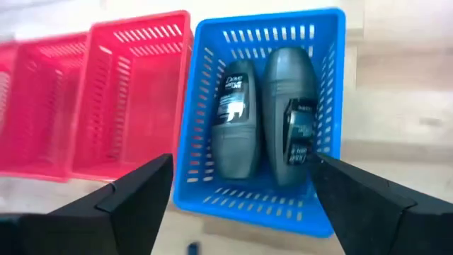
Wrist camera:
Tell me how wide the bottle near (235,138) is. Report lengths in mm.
About 37 millimetres.

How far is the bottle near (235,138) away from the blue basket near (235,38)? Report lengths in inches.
3.4 inches or so.

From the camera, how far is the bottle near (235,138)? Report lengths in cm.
It's about 18.1 centimetres away.

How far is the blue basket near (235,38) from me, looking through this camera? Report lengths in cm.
Approximately 19.5 centimetres.

